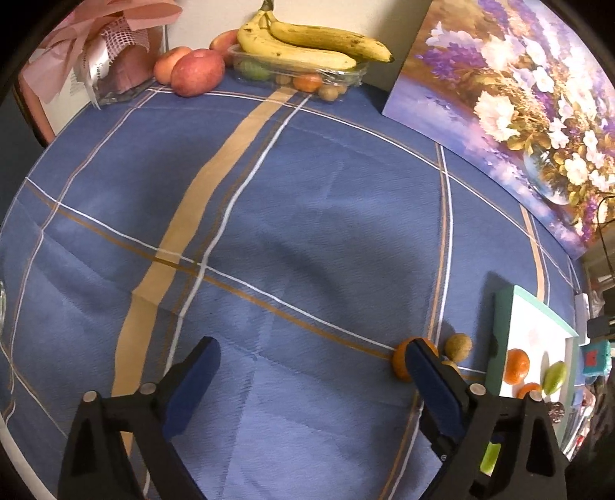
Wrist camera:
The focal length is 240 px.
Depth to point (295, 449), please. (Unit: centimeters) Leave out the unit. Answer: 13.0
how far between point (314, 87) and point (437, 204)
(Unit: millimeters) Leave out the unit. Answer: 216
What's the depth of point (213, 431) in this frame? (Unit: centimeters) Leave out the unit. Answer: 12.4
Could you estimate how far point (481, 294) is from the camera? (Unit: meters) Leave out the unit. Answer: 0.199
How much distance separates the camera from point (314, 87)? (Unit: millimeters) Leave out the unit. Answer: 241
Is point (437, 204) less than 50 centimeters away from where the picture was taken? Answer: Yes.
